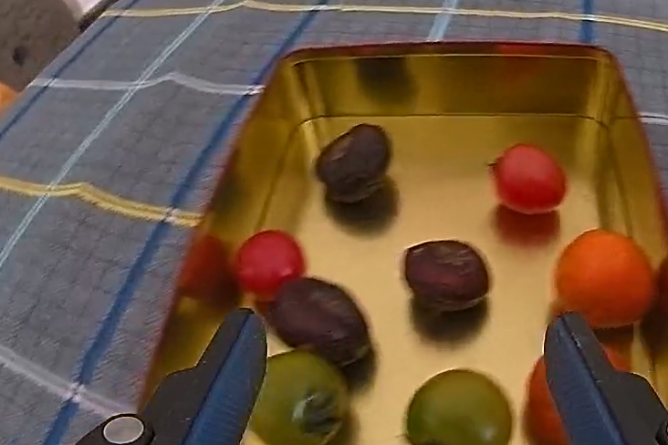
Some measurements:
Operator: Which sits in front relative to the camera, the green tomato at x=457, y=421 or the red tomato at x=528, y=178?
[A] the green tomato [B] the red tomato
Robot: [A] the green tomato
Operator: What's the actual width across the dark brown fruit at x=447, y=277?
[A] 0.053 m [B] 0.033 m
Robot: [B] 0.033 m
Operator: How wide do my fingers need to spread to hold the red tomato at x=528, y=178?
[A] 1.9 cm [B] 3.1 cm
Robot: [B] 3.1 cm
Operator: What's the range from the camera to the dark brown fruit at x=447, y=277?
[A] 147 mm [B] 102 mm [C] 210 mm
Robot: [C] 210 mm
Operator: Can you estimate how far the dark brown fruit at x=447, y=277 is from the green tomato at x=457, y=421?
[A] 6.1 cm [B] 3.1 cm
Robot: [A] 6.1 cm
